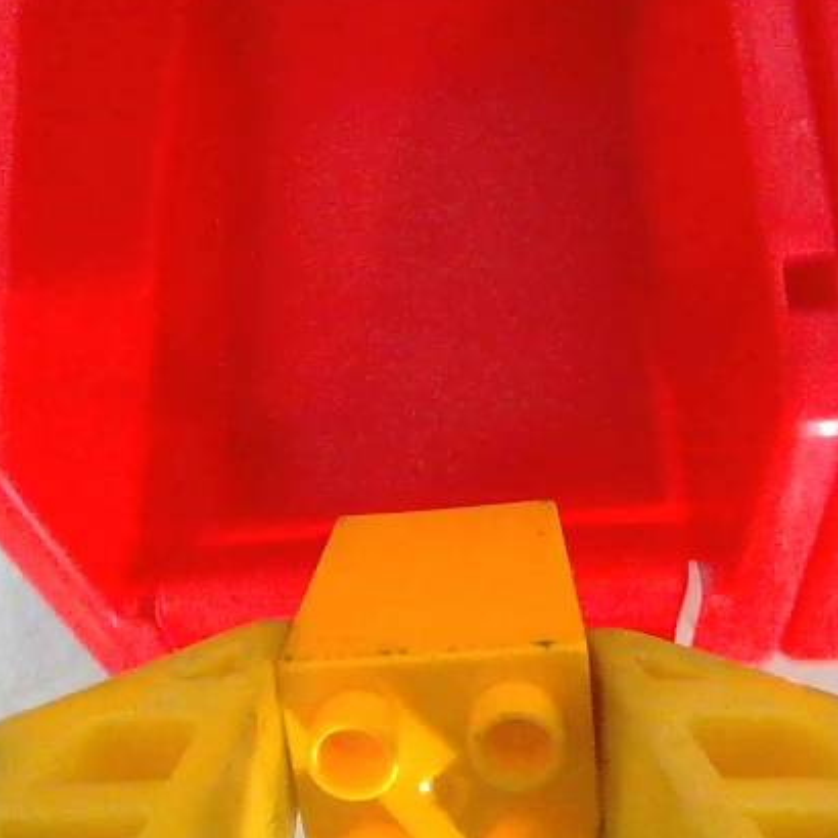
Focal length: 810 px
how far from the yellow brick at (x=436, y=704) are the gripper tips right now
1.5 cm
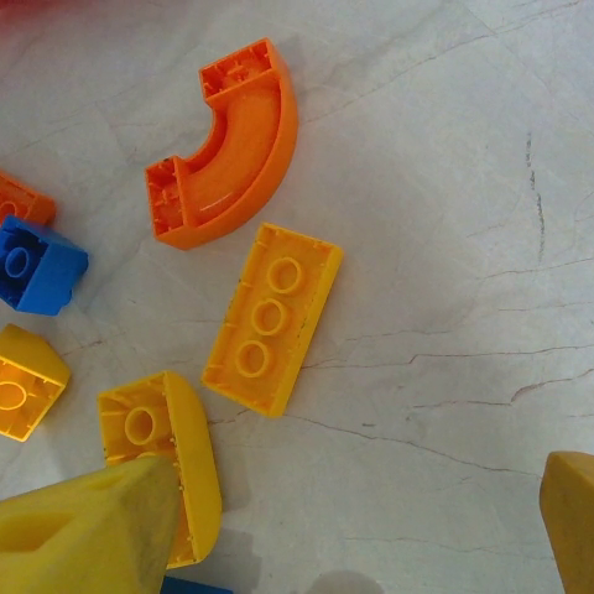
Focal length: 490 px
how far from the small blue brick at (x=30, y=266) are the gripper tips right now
18.0 cm
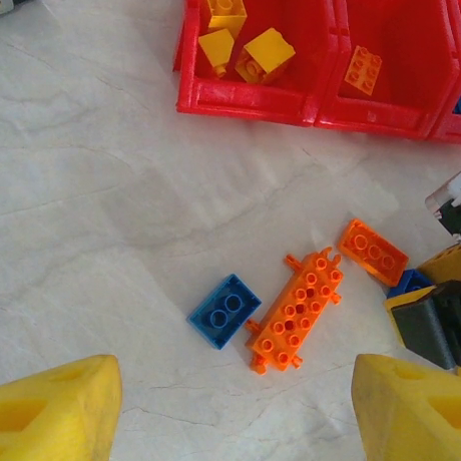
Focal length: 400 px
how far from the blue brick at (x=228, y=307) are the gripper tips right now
20.7 cm
